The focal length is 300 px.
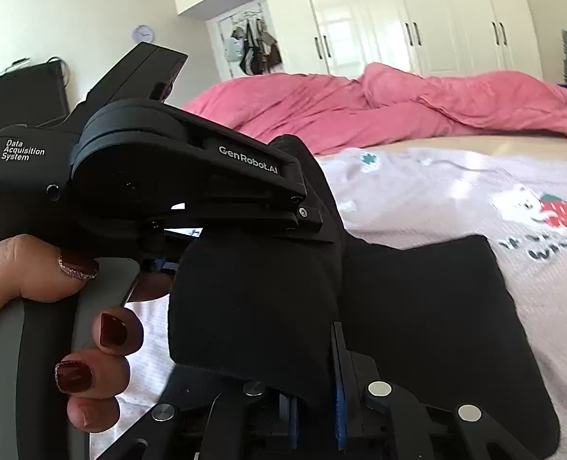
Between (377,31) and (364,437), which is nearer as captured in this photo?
(364,437)

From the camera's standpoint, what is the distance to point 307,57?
232.7 cm

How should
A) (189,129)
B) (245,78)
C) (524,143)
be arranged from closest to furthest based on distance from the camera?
(189,129)
(524,143)
(245,78)

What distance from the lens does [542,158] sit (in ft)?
1.657

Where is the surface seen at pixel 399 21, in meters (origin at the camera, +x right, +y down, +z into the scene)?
(0.904, -1.820, 1.893)

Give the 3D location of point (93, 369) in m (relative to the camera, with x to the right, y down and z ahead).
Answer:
(-0.063, 0.042, 0.073)

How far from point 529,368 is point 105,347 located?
212mm

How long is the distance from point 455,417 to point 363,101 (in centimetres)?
125.3

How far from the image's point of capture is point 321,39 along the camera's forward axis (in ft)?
7.232

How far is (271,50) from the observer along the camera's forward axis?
2820 mm

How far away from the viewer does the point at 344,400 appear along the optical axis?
0.070 m

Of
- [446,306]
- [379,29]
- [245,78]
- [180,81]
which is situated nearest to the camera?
[446,306]

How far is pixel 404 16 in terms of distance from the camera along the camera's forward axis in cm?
185.5

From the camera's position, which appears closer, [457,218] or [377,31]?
[457,218]

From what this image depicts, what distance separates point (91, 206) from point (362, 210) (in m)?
0.382

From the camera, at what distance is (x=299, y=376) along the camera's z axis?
0.269 ft

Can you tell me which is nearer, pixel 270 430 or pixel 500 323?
pixel 270 430

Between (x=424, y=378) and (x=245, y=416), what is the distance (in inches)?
4.99

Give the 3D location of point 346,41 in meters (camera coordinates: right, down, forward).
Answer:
(0.494, -1.673, 2.148)

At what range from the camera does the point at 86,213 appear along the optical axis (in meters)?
0.077

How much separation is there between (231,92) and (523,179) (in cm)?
90.7

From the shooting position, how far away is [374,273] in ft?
0.764

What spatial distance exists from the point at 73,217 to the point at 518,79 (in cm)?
123.5
